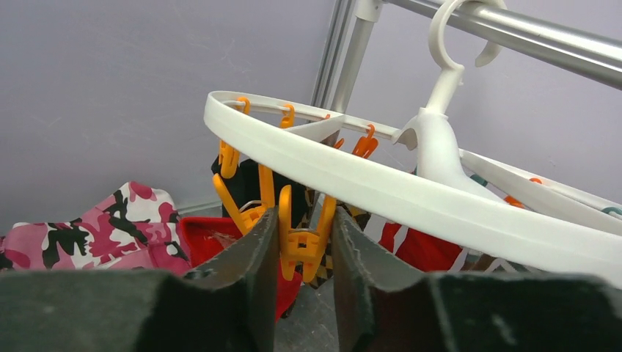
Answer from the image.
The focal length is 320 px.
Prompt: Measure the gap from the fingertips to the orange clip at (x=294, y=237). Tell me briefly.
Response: Looks like 1.6 centimetres.

